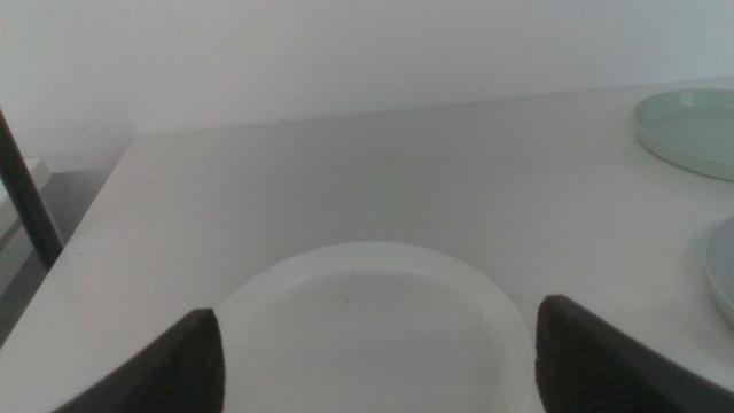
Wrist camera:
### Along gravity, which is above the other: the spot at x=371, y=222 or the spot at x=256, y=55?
the spot at x=256, y=55

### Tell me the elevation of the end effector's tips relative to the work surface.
14.5 centimetres

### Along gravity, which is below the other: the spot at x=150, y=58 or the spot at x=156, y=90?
the spot at x=156, y=90

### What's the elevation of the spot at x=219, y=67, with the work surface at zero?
7.5 centimetres

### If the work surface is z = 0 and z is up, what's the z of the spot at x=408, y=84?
3.4 centimetres

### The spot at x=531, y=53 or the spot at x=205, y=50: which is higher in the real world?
the spot at x=205, y=50

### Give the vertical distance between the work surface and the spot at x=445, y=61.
5.6 centimetres

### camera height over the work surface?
23.3 centimetres

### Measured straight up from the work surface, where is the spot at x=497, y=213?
0.0 centimetres

